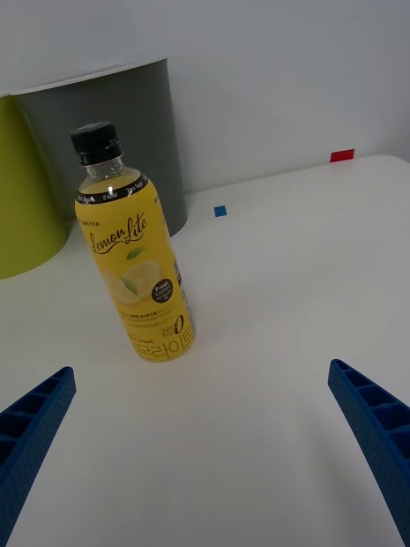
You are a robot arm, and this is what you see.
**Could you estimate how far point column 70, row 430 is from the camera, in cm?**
The camera is 27.7 centimetres from point column 70, row 430.

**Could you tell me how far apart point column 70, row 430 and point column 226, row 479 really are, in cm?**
roughly 13.4 centimetres

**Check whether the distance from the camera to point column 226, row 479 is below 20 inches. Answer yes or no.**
Yes.

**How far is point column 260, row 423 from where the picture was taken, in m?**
Around 0.254 metres.

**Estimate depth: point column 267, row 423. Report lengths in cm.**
It's roughly 25.2 centimetres from the lens.

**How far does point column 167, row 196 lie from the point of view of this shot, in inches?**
19.3 inches from the camera.

